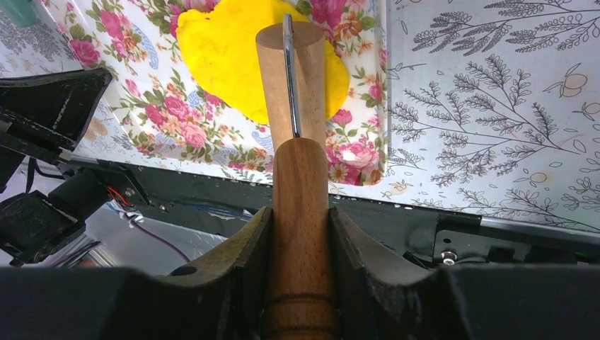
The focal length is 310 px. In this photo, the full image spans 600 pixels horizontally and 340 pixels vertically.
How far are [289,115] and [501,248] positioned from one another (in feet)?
0.678

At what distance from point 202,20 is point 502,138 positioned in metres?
0.223

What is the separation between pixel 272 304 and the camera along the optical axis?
0.332 ft

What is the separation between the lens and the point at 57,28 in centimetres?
30.3

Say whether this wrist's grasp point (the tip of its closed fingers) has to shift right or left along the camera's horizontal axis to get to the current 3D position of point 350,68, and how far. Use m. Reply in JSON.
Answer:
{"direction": "right", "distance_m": 0.033}

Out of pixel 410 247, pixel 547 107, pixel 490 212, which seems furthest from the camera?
pixel 410 247

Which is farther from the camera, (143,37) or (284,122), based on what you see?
(143,37)

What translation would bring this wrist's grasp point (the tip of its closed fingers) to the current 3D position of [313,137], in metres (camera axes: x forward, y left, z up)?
(0.051, -0.007, 0.042)

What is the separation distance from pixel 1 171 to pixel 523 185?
16.00 inches

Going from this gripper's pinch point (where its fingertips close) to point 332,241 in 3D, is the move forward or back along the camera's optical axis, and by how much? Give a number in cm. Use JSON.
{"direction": "back", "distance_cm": 3.6}

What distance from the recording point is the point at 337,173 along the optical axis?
273 mm

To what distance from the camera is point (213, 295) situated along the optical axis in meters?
0.045

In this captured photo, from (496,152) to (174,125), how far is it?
11.80 inches

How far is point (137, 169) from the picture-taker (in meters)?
0.432

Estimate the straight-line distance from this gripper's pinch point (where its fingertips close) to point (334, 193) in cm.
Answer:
15.4

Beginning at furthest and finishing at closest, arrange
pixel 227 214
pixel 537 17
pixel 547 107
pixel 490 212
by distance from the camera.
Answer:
1. pixel 227 214
2. pixel 490 212
3. pixel 547 107
4. pixel 537 17

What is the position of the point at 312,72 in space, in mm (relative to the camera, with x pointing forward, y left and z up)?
(176, -5, 58)

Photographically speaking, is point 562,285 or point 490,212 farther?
point 490,212

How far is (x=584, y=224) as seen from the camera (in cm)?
21.7

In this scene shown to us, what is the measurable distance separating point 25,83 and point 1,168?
0.239 ft

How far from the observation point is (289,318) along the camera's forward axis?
96 mm

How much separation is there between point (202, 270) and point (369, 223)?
0.252 m

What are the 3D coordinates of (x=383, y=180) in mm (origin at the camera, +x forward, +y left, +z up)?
(264, -70, -6)

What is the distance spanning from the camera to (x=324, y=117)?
203 mm

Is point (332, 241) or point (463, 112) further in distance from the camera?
point (463, 112)

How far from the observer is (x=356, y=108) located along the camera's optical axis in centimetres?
22.6

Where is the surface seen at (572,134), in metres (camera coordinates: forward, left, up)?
(0.182, -0.163, 0.023)
